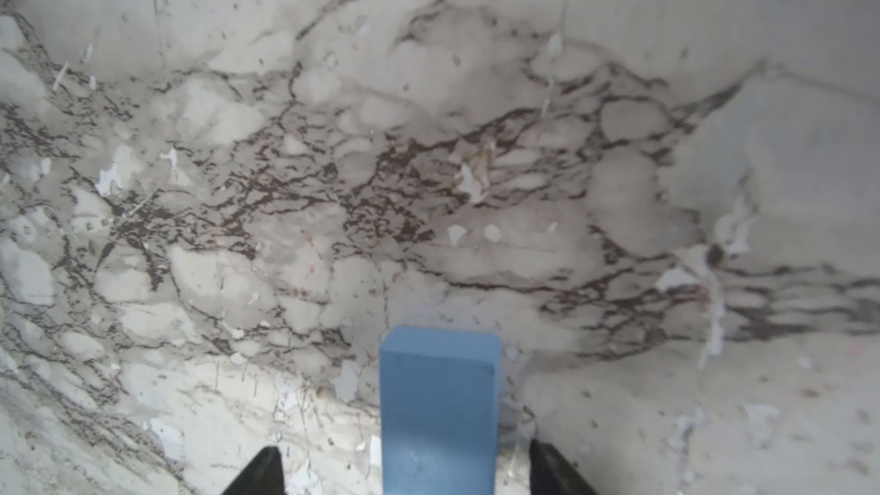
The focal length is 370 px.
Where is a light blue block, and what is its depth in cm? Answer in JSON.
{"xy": [439, 366], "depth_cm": 8.2}
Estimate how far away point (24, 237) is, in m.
0.139
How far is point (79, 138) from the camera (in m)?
0.122
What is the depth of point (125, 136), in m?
0.116
